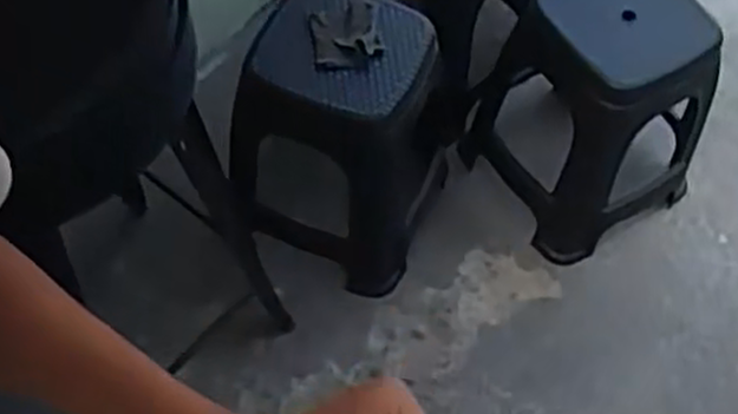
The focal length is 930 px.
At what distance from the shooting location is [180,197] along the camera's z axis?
5.625 feet

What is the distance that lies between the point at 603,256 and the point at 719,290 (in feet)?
0.80

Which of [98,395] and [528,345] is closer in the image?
[98,395]

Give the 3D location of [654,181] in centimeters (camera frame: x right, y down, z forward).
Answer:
(59.7, -5.4, 192.3)

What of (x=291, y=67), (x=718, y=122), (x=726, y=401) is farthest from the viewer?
(x=718, y=122)

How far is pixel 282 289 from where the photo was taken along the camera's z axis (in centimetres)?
180.0

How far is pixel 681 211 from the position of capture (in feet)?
6.46

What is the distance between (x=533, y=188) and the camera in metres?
1.92

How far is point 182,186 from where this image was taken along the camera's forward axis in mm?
1689

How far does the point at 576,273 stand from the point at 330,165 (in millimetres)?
609

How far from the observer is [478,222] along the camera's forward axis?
1960mm

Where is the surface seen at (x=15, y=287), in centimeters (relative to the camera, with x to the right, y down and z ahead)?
(-19.7, 4.5, 52.5)

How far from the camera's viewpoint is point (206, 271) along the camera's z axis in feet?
5.80

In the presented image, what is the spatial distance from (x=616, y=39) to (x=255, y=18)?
1027 mm

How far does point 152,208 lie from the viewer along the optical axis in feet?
5.67

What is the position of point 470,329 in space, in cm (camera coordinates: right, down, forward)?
(19.9, 24.1, 181.1)

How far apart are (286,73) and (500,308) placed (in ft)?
2.13

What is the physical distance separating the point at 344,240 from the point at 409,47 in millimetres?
381

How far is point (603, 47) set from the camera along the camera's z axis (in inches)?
62.92

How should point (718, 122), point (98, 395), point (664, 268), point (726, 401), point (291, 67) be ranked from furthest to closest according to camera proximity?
1. point (718, 122)
2. point (664, 268)
3. point (726, 401)
4. point (291, 67)
5. point (98, 395)

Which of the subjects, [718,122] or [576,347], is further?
[718,122]

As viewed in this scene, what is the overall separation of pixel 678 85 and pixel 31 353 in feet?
4.42

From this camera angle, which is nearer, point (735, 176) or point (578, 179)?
point (578, 179)
